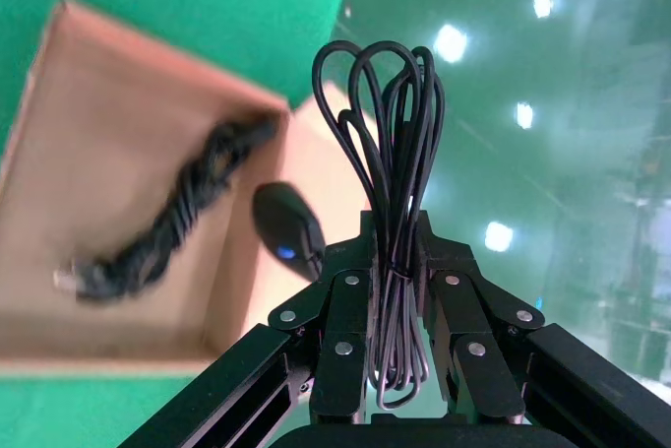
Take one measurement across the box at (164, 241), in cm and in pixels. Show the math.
Physical size: about 24.3 cm
Edges: (124, 372), (219, 70)
Size in the image = sqrt((219 - 124)^2 + (372 - 70)^2) = 317 px
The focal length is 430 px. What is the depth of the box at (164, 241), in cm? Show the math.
Distance from the camera = focal length * physical size / size in the image = 430 * 24.3 / 317 = 33.0 cm
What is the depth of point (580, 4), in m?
1.826
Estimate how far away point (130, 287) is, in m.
0.339
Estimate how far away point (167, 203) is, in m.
0.357
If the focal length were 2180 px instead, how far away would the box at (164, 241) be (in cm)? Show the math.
Distance from the camera = focal length * physical size / size in the image = 2180 * 24.3 / 317 = 167.1 cm
